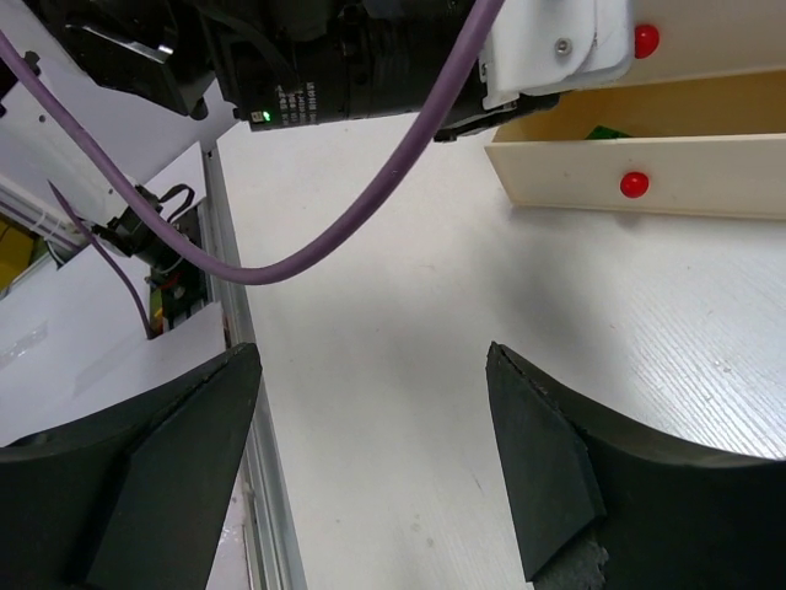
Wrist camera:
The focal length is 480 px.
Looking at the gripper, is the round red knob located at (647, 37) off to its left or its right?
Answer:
right
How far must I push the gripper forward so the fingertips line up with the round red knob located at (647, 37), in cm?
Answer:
24.3
